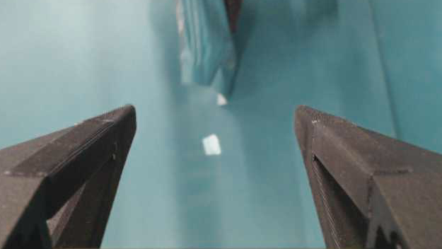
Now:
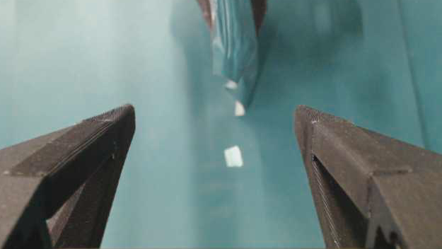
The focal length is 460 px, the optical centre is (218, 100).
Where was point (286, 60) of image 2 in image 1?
[263, 46]
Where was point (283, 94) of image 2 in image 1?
[261, 80]
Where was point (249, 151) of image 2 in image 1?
[230, 138]
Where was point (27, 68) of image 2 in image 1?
[4, 68]
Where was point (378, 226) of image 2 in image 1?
on the gripper
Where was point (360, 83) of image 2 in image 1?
[337, 66]
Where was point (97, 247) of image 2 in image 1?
on the gripper
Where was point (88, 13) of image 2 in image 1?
[62, 8]
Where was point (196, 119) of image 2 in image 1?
[177, 110]
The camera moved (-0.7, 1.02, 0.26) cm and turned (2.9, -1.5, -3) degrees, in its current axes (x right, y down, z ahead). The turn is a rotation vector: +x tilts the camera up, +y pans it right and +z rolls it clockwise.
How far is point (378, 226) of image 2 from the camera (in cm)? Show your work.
In image 1: it moves with the camera, so can't triangulate
Depth ≈ 9.0 cm
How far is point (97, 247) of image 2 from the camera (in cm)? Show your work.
In image 1: it moves with the camera, so can't triangulate
Depth ≈ 12.4 cm
